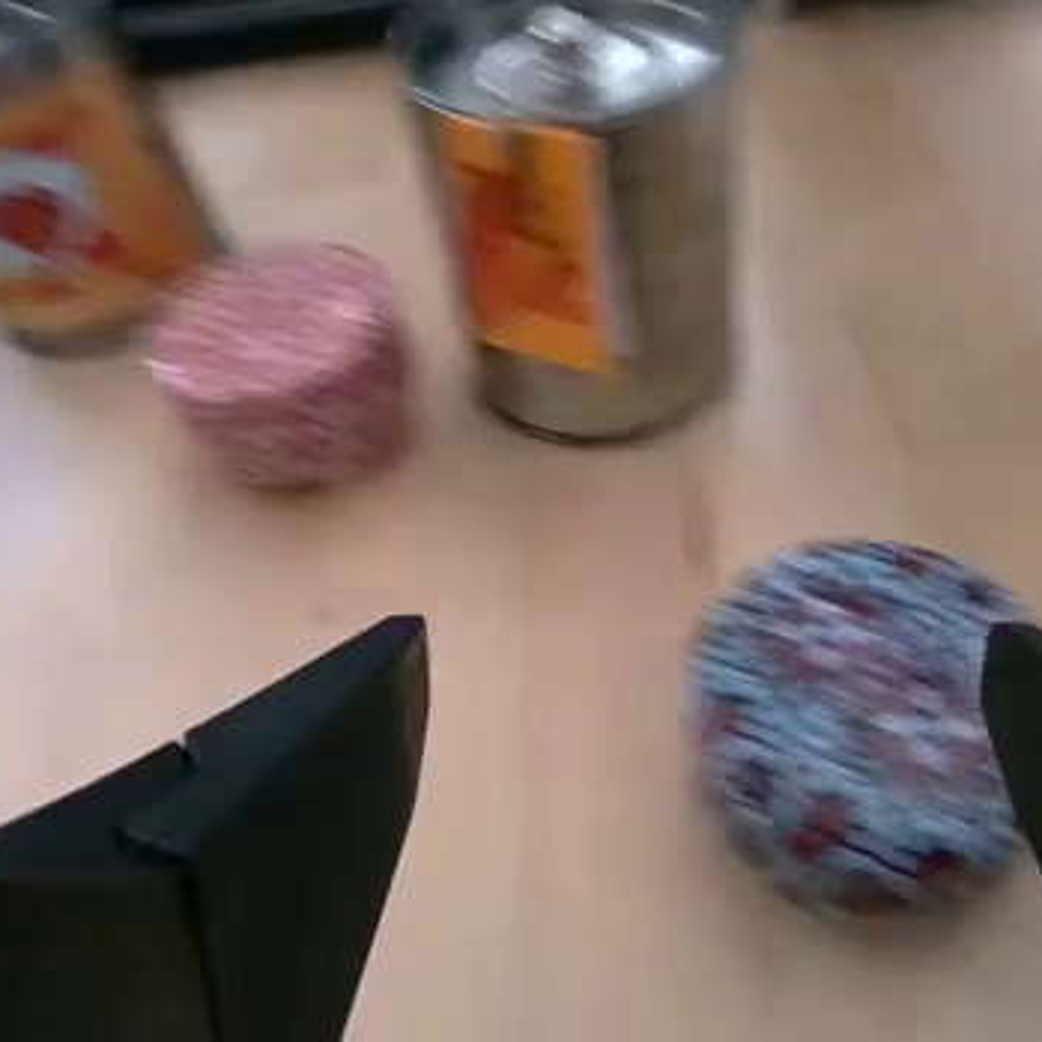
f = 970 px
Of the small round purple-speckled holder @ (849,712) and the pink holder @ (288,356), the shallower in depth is the small round purple-speckled holder.
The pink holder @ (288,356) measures 5.8 centimetres across.
